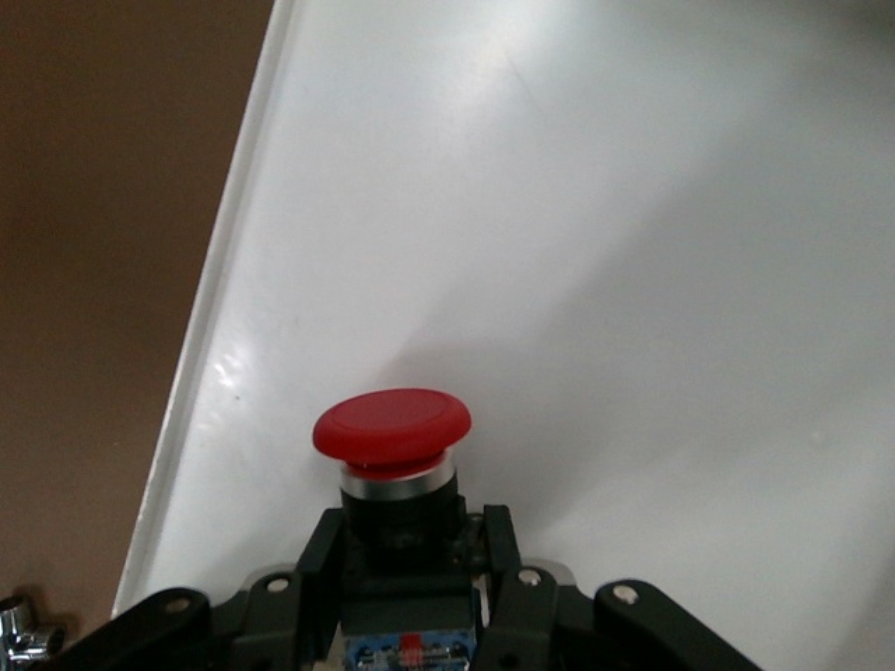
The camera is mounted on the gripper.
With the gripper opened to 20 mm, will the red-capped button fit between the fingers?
no
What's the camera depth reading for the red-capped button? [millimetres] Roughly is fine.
126 mm
